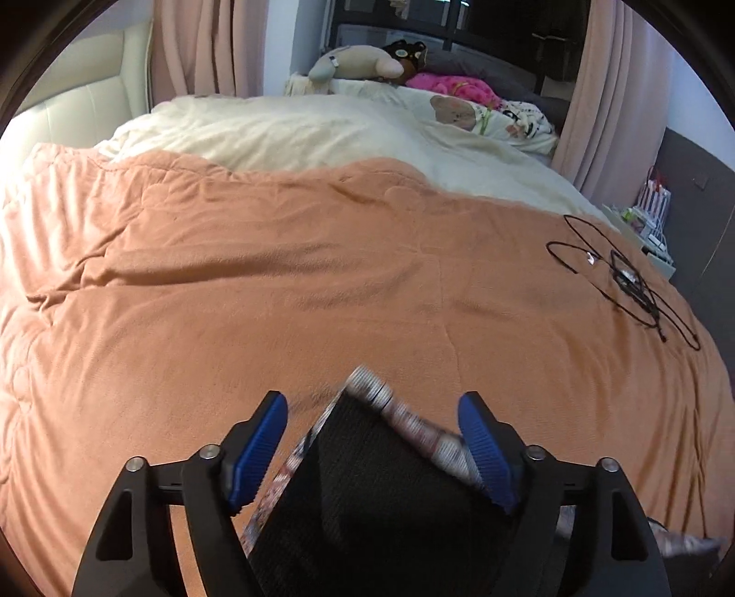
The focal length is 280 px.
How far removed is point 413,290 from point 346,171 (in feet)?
0.78

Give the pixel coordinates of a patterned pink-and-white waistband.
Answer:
(413, 430)

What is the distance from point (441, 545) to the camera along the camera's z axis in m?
0.09

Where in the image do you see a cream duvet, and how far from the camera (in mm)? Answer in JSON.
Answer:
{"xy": [299, 133], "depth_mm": 380}

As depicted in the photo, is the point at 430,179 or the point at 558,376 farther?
the point at 430,179

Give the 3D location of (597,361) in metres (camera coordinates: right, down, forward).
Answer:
(0.203, 0.039, 0.187)

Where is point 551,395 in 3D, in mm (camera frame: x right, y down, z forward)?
(130, 55, 164)

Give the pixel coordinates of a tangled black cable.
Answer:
[630, 280]

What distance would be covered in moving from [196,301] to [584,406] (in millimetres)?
306

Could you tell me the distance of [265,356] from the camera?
0.544 ft

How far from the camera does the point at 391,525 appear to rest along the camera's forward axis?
101 millimetres

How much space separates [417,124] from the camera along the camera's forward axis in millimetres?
687

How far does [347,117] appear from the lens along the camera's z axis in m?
0.43

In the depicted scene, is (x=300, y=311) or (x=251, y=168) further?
(x=251, y=168)

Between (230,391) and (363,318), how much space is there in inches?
3.93

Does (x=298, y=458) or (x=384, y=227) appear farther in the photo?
(x=384, y=227)

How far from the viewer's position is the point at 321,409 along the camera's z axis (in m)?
0.15

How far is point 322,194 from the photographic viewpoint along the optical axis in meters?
0.33

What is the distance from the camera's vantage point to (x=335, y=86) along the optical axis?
2.525 ft

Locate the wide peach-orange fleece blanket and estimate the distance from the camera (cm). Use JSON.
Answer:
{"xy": [322, 285], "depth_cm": 21.1}

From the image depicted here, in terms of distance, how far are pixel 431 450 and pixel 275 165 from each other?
16.55 inches
